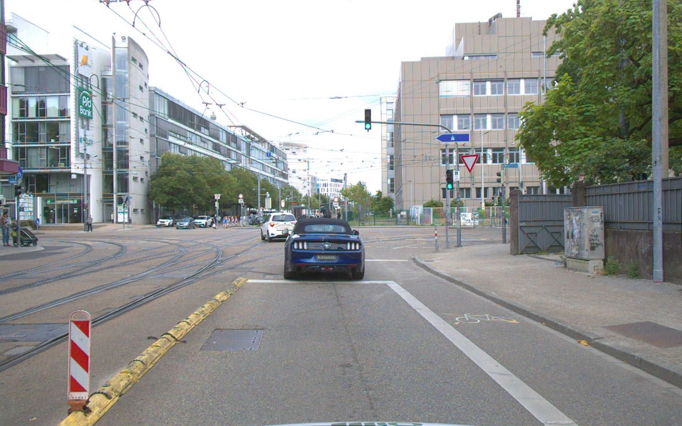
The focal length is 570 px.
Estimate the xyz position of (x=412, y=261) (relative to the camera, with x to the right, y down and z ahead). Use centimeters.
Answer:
(214, 160, 1852)

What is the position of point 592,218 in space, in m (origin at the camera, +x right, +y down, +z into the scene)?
(5.32, 0.18, 12.39)

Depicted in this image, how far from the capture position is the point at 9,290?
11970 mm

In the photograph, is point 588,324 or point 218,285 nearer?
point 588,324

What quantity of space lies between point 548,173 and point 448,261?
328 inches

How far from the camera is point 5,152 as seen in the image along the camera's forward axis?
87.7 ft

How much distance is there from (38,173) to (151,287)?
75226mm

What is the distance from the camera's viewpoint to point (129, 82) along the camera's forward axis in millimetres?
79551

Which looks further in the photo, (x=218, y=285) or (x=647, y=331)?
(x=218, y=285)

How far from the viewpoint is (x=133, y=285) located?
12412 millimetres

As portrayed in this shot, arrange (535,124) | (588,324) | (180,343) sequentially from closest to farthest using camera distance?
(180,343)
(588,324)
(535,124)

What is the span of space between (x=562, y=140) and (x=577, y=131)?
188cm

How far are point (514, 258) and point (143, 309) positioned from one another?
433 inches

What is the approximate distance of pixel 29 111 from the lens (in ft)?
249

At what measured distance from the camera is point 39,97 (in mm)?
75581

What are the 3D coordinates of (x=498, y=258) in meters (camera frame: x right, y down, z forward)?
(4.47, 1.38, 16.94)

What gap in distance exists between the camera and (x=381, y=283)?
499 inches

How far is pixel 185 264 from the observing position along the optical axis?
17.6 metres

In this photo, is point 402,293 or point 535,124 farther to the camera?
point 535,124

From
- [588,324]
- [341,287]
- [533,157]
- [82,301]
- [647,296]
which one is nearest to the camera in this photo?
[588,324]

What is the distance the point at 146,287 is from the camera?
1210cm

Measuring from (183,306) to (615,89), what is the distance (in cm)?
1796

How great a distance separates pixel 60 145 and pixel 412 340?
79.3m
